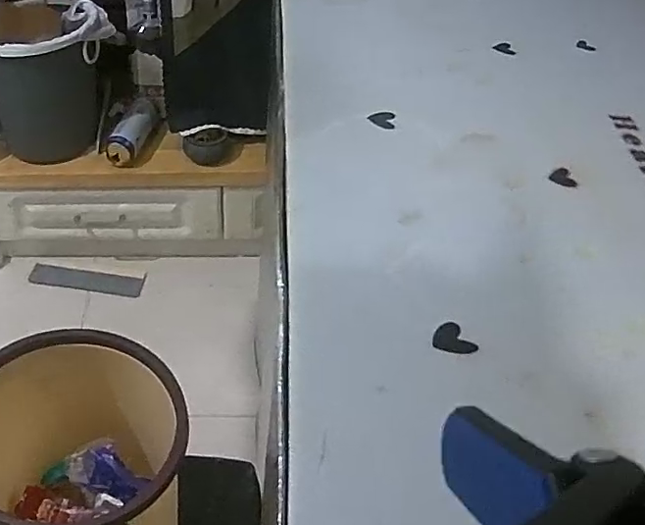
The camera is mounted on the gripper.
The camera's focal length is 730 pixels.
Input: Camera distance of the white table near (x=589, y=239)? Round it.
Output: 22 inches
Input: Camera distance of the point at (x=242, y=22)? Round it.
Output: 50 inches
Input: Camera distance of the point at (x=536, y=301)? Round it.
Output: 20 inches
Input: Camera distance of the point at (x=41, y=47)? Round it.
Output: 47 inches
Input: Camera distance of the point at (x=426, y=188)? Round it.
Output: 24 inches
